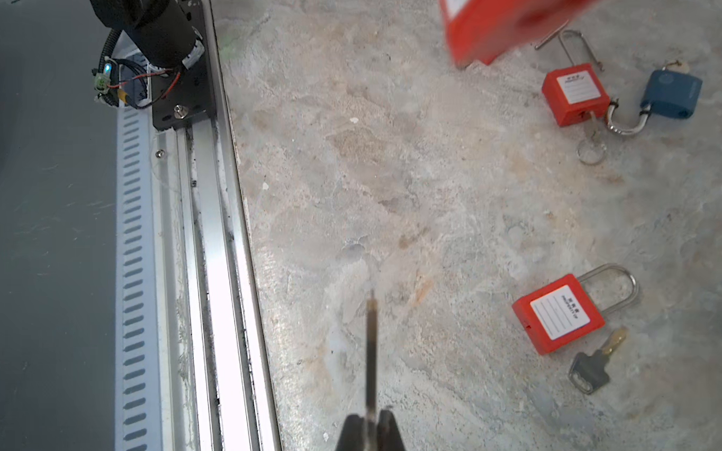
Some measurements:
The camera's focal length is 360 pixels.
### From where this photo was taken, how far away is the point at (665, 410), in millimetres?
~238 mm

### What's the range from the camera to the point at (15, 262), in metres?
~0.364 m

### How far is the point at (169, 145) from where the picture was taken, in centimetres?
~39.2 cm

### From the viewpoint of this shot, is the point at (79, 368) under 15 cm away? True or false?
false

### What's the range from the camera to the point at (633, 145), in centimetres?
~31.2 cm

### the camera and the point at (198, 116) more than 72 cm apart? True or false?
false

